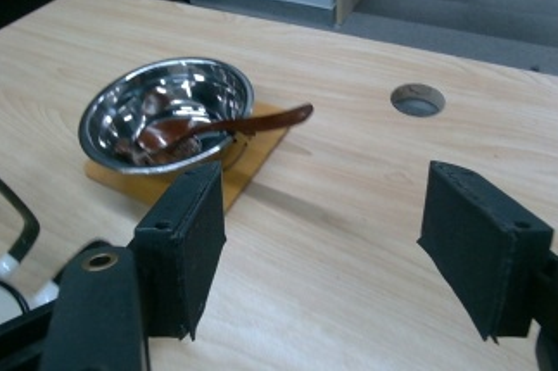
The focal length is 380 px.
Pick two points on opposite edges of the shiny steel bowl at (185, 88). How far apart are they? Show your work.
Real size ≈ 13.1 cm
Opposite edges: (82, 143), (251, 89)
Apparent size = √((251 − 82)² + (143 − 89)²) = 177 px
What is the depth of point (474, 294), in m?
0.078
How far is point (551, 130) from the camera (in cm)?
31.5
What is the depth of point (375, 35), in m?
1.515
